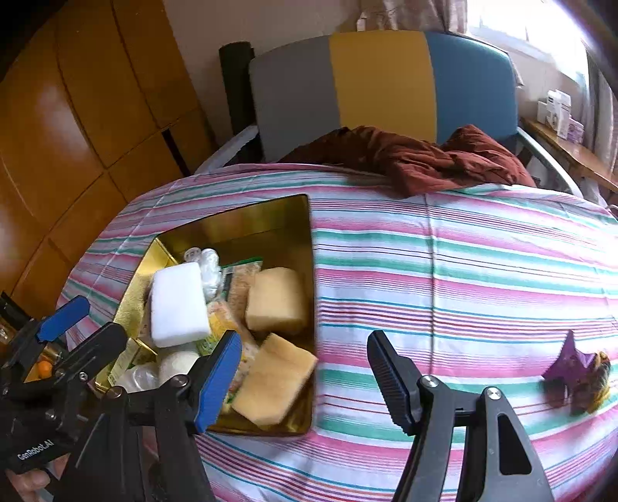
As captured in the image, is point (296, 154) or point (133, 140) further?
point (133, 140)

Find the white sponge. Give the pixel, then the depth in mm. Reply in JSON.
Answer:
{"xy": [177, 305], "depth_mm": 205}

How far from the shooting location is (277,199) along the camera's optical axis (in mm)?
311

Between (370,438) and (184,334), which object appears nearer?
(370,438)

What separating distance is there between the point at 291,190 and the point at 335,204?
0.10 metres

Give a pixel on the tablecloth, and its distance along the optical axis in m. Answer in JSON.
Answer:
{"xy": [464, 270], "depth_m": 0.237}

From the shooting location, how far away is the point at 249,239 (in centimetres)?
35.5

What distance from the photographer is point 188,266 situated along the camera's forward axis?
0.798 feet

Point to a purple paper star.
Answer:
[575,363]

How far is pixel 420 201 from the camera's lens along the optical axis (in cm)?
32.8

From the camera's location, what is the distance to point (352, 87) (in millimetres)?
680

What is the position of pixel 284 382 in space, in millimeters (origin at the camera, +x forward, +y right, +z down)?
(146, -13, 76)

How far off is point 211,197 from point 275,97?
64.5 centimetres

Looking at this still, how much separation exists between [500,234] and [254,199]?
429 millimetres

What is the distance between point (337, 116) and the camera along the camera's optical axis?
2.563 feet

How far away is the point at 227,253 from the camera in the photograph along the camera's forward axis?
1.134ft

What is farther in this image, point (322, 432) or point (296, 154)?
point (296, 154)

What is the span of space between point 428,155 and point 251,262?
332 mm

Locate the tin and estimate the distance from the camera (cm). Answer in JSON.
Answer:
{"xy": [238, 219], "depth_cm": 33.9}

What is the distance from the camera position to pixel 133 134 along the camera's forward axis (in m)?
0.76

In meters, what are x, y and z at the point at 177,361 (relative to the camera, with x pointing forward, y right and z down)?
(0.187, -0.118, 0.086)
